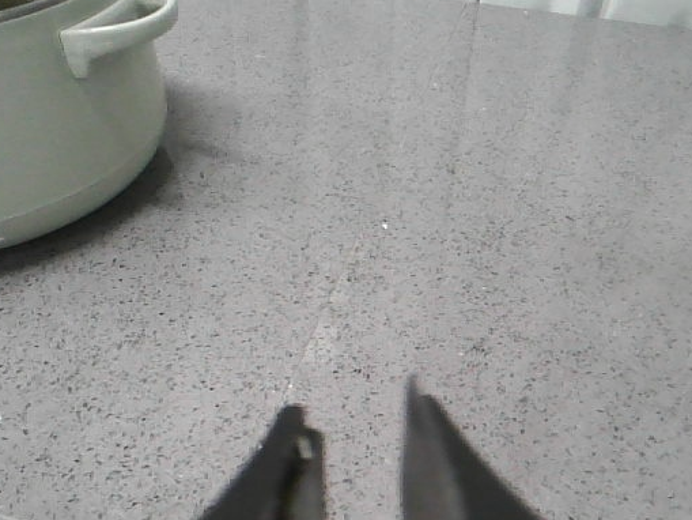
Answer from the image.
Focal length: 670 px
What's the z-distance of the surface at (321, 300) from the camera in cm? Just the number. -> 36.7
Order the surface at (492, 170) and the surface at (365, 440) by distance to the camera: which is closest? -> surface at (365, 440)
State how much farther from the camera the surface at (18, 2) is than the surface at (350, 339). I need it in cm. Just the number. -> 13.7
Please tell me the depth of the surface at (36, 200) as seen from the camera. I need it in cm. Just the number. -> 36.2
